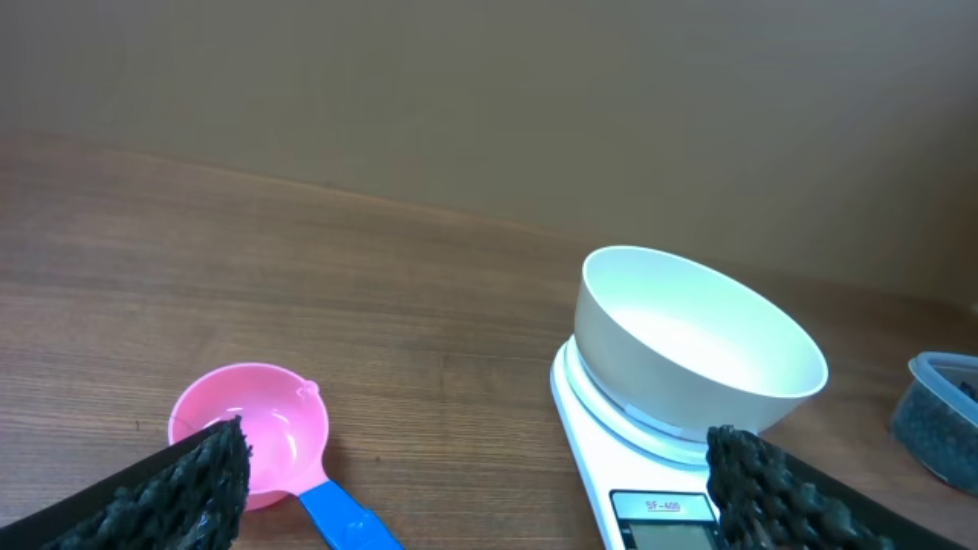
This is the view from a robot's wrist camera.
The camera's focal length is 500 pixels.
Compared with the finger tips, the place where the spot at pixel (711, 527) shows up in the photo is lower.
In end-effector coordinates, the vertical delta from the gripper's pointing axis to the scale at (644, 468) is 169 millimeters down.
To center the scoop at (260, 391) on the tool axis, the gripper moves 126 millimeters to the left and 105 millimeters down.
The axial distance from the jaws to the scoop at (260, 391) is 145 millimeters.
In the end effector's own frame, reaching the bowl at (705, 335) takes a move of 172 millimeters to the right, 144 millimeters down and 264 millimeters forward.
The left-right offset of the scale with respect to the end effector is 95 millimeters to the right.
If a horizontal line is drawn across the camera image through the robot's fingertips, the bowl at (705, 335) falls above it.
